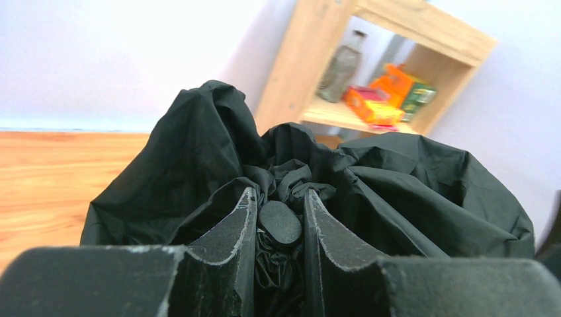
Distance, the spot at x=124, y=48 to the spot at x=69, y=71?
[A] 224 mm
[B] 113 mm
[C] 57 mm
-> [B] 113 mm
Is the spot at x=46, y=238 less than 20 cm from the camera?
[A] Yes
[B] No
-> [B] No
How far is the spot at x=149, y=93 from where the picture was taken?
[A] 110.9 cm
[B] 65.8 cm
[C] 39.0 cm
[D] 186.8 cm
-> [B] 65.8 cm
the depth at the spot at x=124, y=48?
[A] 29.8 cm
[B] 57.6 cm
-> [B] 57.6 cm
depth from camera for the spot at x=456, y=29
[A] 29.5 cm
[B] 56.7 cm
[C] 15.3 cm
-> [B] 56.7 cm
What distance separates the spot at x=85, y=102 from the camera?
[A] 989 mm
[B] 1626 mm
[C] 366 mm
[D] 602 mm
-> [D] 602 mm
